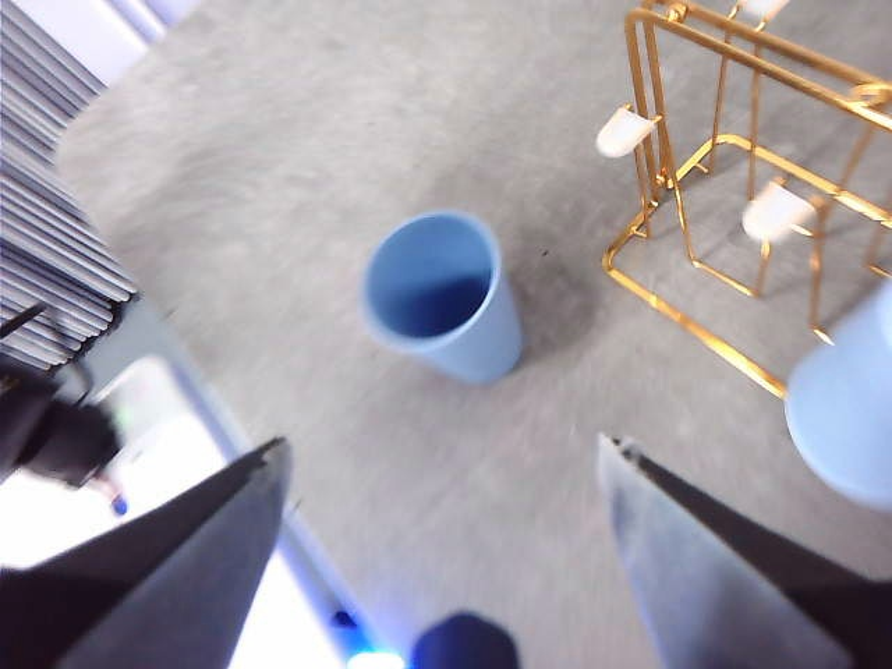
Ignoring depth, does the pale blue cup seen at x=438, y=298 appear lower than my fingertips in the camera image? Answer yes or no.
no

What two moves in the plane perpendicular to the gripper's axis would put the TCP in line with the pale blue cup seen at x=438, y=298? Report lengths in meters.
0.012 meters to the left, then 0.059 meters down

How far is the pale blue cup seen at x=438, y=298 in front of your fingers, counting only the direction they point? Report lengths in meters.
0.286 meters

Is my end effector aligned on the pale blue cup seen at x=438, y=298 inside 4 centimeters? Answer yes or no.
no

